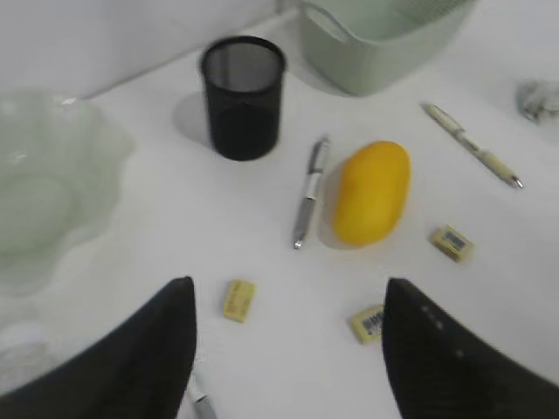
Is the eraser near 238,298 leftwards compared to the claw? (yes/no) yes
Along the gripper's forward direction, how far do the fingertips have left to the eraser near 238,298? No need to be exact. approximately 0.20 metres
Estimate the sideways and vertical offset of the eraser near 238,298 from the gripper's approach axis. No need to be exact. left 0.04 metres, down 0.14 metres
